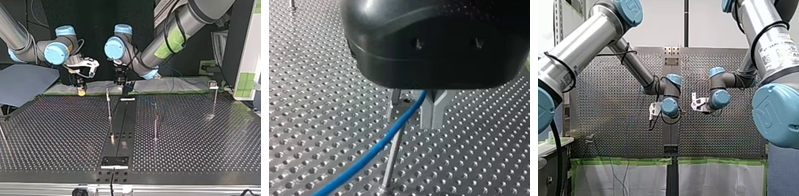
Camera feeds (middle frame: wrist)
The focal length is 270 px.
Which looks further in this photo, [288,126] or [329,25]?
[329,25]

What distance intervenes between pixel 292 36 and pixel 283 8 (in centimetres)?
14.2

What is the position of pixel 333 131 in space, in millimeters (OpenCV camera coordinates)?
(-86, 44, 356)

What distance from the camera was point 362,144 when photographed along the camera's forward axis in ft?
1.134

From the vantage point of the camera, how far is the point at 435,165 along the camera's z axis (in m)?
0.338

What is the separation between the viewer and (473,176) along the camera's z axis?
333 mm

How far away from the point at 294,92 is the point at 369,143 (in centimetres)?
14.3

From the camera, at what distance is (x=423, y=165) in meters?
0.335

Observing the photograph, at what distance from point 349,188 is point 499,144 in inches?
8.83

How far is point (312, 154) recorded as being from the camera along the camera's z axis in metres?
0.321

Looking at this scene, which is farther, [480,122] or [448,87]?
[480,122]

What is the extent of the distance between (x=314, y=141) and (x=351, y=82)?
0.469 feet

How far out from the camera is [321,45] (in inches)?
21.09

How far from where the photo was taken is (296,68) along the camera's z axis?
0.458 metres

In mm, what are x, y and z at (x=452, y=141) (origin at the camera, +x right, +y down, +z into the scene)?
(75, 63, 382)

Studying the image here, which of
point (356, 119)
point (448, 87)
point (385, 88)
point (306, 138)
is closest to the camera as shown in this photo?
point (448, 87)

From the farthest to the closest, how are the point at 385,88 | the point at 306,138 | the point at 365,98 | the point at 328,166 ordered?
1. the point at 385,88
2. the point at 365,98
3. the point at 306,138
4. the point at 328,166

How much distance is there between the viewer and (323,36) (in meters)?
0.567

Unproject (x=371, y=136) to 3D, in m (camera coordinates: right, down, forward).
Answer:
(-0.037, 0.052, 0.359)

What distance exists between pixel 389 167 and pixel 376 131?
103mm

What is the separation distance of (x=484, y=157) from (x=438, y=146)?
64 millimetres

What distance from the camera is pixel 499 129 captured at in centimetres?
41.9
